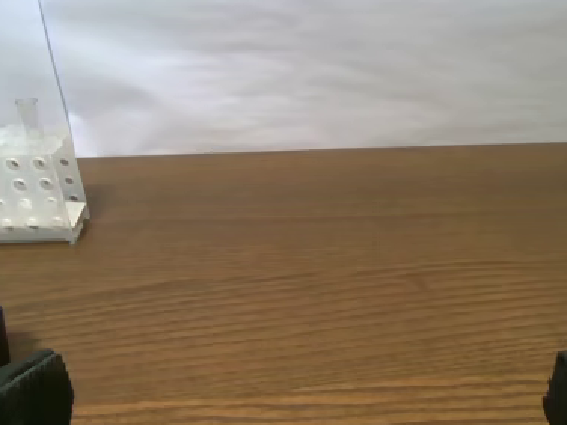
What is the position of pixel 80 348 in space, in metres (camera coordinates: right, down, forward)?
(-0.138, 0.093, 0.339)

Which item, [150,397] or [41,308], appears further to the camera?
[41,308]

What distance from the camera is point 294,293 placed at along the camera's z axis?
388 mm

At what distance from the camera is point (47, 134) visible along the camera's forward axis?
438 mm

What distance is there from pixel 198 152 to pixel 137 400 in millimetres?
376

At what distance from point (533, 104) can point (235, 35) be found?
1.255 feet

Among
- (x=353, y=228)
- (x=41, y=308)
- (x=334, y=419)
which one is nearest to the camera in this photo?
(x=334, y=419)

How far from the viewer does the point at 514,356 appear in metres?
0.32

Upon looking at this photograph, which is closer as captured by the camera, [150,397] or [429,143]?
[150,397]

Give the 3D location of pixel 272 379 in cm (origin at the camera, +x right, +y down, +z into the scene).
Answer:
(-0.7, 10.7, 31.3)

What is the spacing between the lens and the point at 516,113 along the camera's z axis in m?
0.62

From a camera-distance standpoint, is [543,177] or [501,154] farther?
[501,154]

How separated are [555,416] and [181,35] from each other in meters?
0.55

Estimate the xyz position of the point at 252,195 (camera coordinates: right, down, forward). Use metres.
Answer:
(-0.032, -0.018, 0.528)

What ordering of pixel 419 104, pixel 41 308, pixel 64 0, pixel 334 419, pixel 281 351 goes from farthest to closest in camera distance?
1. pixel 419 104
2. pixel 64 0
3. pixel 41 308
4. pixel 281 351
5. pixel 334 419

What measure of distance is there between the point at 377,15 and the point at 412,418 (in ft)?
1.44

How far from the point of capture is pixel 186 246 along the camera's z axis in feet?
1.47

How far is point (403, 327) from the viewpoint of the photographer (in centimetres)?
35.1

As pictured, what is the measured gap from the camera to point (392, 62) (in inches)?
22.95

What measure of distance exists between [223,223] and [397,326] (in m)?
0.20

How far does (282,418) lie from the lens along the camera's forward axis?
0.29m

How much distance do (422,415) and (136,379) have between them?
0.592 ft

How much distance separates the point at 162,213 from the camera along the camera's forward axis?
0.50 m
